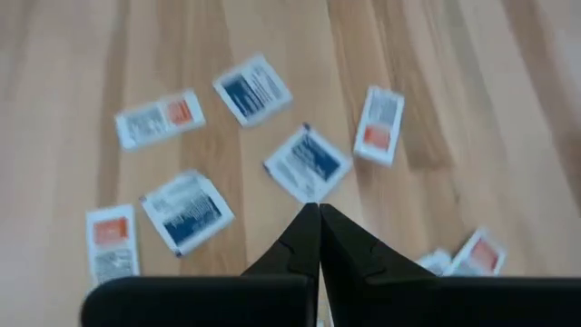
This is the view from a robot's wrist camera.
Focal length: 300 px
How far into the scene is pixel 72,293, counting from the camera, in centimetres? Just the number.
19.1

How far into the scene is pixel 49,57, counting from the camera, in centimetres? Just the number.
23.8

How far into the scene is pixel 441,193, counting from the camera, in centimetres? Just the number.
22.9

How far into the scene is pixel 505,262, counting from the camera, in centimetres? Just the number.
21.7

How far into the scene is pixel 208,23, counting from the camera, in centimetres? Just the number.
25.9

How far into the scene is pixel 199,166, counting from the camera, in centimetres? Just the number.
22.1

